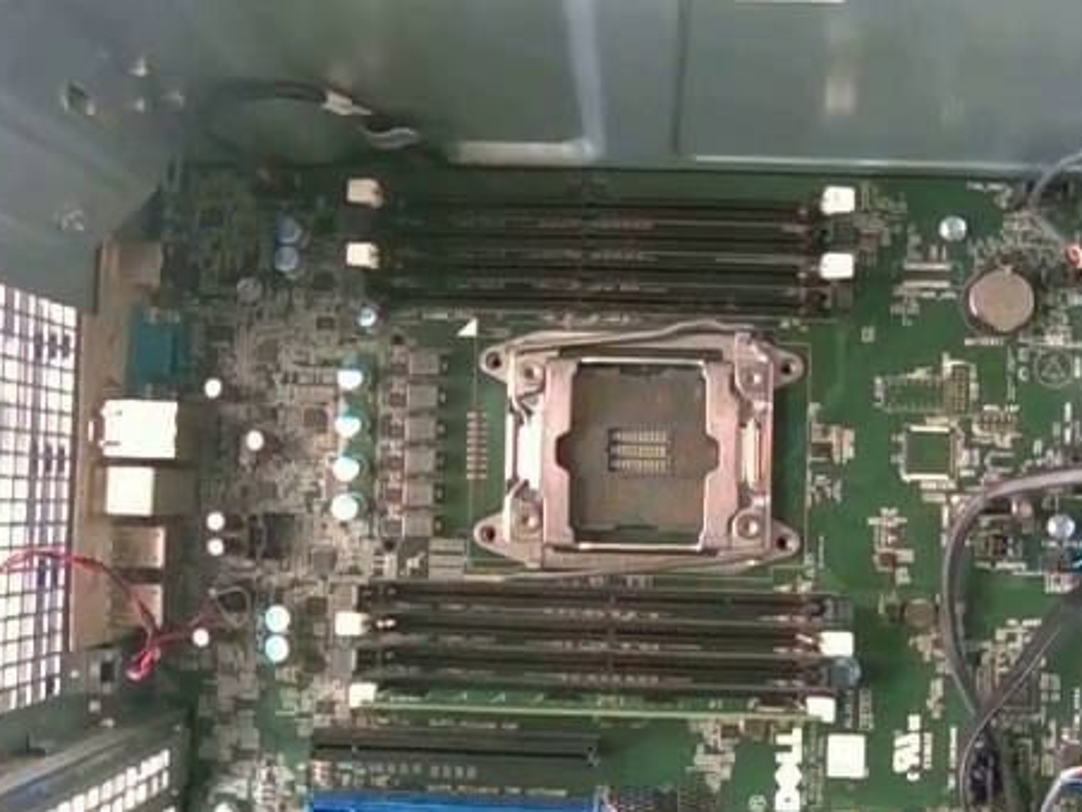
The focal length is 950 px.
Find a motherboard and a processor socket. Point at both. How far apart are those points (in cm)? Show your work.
Motherboard: pixel (580, 470), depth ~ 30.3 cm
Processor socket: pixel (637, 437), depth ~ 30.4 cm
Difference across the image ~ 2.1 cm
Depth difference = 30.4 - 30.3 = 0.1 cm
Total distance = sqrt(difference across the image**2 + depth difference**2) = sqrt(2.1**2 + 0.1**2) = 2.1 cm
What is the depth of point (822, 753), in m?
0.301
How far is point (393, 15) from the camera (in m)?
0.220
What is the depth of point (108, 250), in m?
0.287
